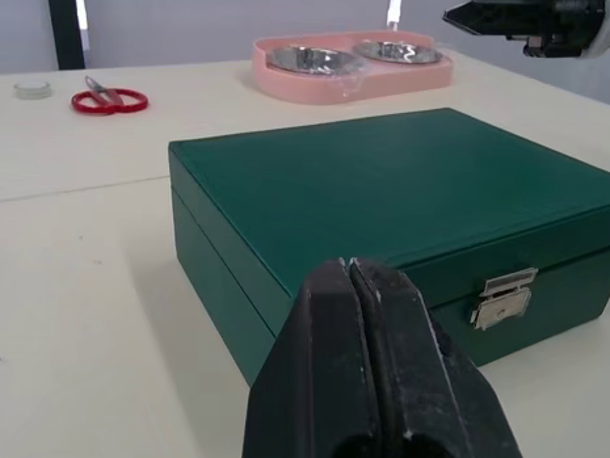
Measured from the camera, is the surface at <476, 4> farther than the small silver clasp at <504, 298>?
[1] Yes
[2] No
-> 1
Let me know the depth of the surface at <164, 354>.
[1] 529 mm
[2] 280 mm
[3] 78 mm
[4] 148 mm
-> 2
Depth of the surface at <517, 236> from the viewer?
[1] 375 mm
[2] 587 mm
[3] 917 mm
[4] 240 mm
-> 4
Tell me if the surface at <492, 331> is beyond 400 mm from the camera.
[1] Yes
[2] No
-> 2
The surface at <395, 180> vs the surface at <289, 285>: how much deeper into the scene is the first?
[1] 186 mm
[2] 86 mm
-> 2
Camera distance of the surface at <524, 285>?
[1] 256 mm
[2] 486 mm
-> 1
